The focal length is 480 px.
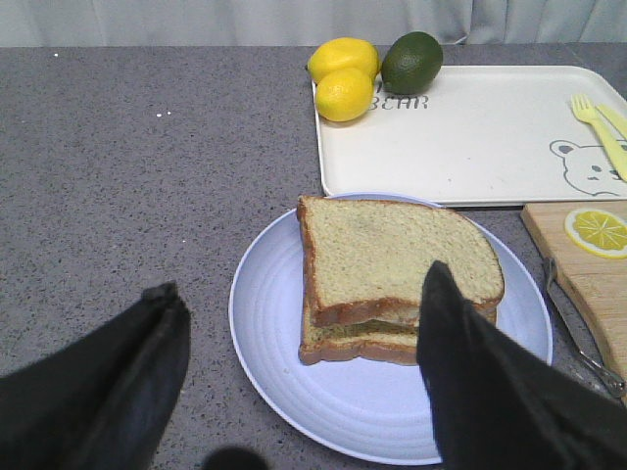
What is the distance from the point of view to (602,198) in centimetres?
45.1

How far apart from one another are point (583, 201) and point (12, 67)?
27.46 inches

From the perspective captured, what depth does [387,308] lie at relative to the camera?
1.004ft

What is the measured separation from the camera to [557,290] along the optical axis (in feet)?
1.27

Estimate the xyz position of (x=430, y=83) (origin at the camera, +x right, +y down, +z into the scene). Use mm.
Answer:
(152, -169, 629)

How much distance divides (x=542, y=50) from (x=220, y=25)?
470 mm

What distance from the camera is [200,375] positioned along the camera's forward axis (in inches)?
13.07

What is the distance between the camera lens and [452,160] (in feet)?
1.68

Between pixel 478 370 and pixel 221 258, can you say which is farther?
pixel 221 258

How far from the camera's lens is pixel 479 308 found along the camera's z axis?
317 millimetres

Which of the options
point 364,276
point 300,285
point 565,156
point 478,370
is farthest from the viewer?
point 565,156

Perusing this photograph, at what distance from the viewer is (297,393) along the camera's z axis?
1.032 feet

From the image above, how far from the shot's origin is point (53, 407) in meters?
0.06

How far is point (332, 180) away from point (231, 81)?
0.23 metres

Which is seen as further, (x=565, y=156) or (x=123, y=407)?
(x=565, y=156)

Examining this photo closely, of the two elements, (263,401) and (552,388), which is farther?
(263,401)

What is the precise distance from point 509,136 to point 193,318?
0.40 m

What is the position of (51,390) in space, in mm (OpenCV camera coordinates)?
(-36, 25, 67)

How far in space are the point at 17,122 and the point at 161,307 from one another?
55.6 centimetres

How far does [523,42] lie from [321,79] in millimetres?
362

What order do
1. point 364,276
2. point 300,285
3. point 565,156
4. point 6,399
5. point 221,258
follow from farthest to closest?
point 565,156, point 221,258, point 300,285, point 364,276, point 6,399

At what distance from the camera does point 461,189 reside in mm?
477

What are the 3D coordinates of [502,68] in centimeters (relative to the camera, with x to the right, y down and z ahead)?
(25.1, -19.4, 64.6)
